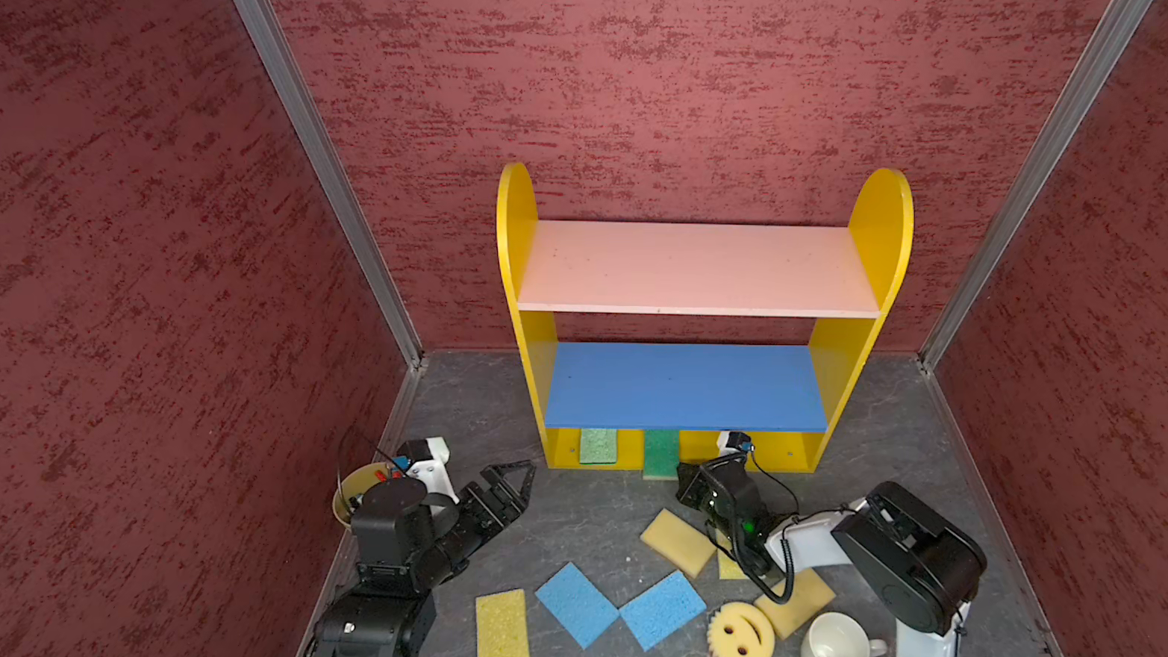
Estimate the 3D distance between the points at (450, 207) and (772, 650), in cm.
93.1
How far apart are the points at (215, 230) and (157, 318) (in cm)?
15.3
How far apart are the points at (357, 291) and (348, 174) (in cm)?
21.5
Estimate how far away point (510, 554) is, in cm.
92.7
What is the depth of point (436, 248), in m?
1.06
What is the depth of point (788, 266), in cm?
79.1
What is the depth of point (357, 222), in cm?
99.6
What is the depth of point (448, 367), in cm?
121.2
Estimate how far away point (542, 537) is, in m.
0.95
